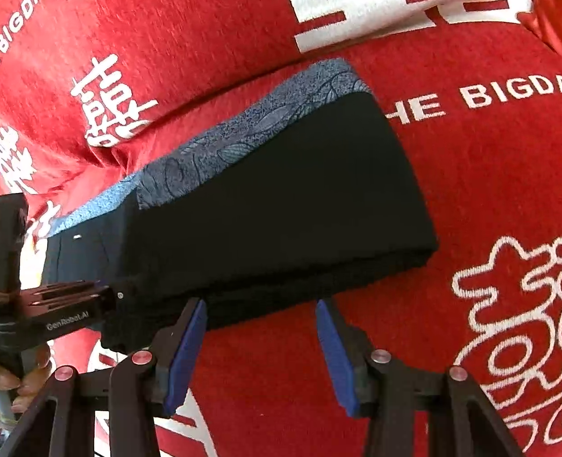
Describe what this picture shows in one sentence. A folded dark garment with a patterned blue-grey band lies on a red cloth with white writing, with gripper fingers in front and another gripper at the left.
Is it the spot at pixel [179, 210] or the spot at pixel [283, 379] that's closer to the camera? The spot at pixel [283, 379].
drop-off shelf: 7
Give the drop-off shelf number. The drop-off shelf number is 7.
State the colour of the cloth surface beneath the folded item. The cloth surface is red.
How much is the distance from the pants at [276, 198] to the spot at pixel [485, 202]? In mm, please. Approximately 147 millimeters.
Please tell me the depth of the pants at [276, 198] as seen from the camera. In mm, please. Approximately 182 millimeters.
depth check: the spot at pixel [485, 202] beyond the spot at pixel [254, 125]? True or false? False.
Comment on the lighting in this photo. Bright and fairly even.
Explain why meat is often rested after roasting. Resting lets the juices settle back through the meat so that fewer run out when it is carved.
